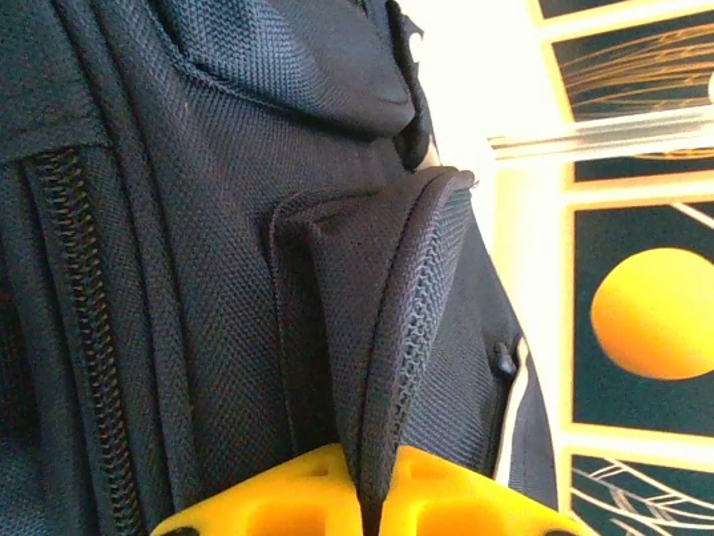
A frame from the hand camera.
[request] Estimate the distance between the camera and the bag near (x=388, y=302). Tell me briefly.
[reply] Around 0.077m.
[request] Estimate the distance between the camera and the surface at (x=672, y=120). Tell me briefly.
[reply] Around 0.709m.
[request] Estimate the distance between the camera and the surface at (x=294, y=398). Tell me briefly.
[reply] Around 0.089m.
